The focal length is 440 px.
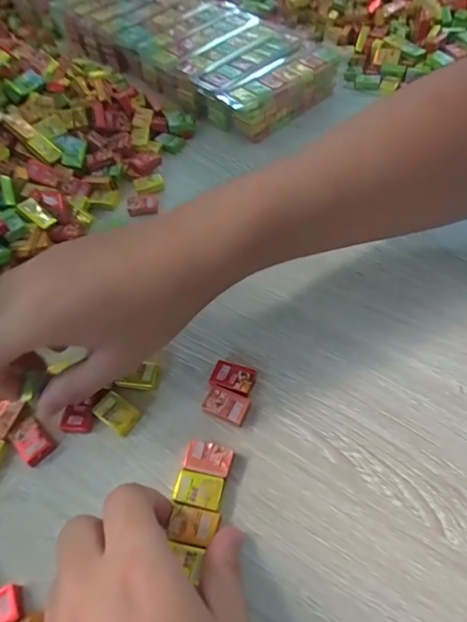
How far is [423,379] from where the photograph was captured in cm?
26.6

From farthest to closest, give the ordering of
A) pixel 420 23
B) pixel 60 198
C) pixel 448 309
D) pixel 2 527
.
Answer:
pixel 420 23
pixel 60 198
pixel 448 309
pixel 2 527

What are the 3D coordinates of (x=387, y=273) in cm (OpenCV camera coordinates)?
(11.3, -2.7, 31.8)

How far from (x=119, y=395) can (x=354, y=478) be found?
14.7 cm

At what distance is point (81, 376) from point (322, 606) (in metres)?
0.166

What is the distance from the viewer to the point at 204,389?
0.280 metres

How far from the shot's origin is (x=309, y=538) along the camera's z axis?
8.83 inches

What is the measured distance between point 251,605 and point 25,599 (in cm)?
11.3

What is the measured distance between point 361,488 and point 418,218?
0.164 m

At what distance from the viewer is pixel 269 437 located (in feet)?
0.843

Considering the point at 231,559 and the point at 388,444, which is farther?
the point at 388,444

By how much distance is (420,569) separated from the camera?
0.212 metres

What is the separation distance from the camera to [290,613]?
0.681ft

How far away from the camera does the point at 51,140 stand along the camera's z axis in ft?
1.298

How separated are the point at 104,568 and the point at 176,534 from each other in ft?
0.192

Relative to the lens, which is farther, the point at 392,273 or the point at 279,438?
the point at 392,273

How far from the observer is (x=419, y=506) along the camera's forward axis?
227 mm

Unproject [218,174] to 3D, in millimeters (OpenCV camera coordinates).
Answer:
(-13, -128, 411)

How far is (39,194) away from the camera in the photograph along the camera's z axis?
35.3cm

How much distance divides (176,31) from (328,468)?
1.641ft

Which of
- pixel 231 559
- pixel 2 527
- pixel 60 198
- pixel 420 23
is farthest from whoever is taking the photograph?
pixel 420 23

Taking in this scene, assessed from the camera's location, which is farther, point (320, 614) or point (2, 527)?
point (2, 527)

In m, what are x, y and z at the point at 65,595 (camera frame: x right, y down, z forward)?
(-0.064, 0.109, 0.171)
